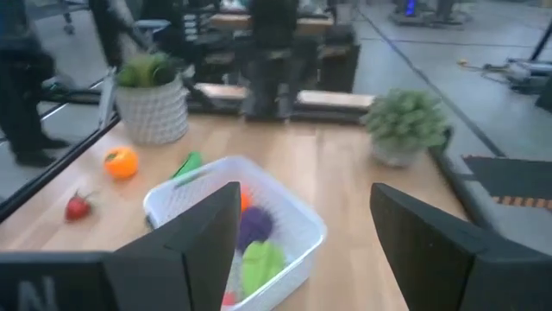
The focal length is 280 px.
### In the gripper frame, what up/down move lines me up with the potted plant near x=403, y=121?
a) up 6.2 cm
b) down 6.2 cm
b) down 6.2 cm

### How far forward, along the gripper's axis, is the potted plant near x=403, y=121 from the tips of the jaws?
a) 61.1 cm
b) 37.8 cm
b) 37.8 cm

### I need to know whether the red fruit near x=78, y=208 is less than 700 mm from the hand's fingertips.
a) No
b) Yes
b) Yes

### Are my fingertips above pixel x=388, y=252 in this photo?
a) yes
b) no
a) yes

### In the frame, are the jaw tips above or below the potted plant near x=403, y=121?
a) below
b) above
a) below

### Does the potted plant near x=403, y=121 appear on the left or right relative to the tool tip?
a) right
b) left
a) right

